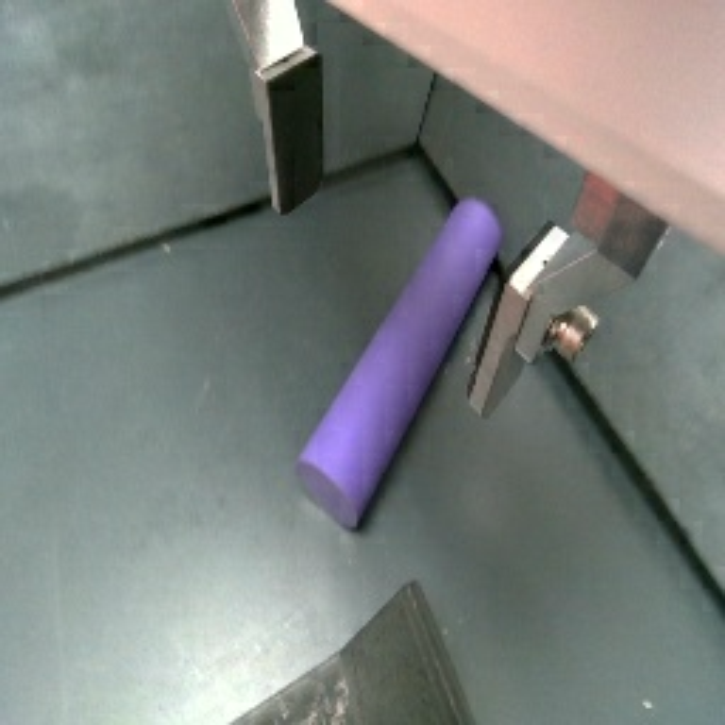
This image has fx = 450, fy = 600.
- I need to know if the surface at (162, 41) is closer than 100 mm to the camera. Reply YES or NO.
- NO
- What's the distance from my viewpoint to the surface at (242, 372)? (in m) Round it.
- About 0.23 m.
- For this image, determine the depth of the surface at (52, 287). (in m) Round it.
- 0.26 m from the camera.
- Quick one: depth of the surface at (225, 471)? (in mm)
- Roughly 209 mm.
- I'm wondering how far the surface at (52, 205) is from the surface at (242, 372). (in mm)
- It comes to 134 mm.
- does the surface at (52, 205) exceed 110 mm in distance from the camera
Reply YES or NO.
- YES
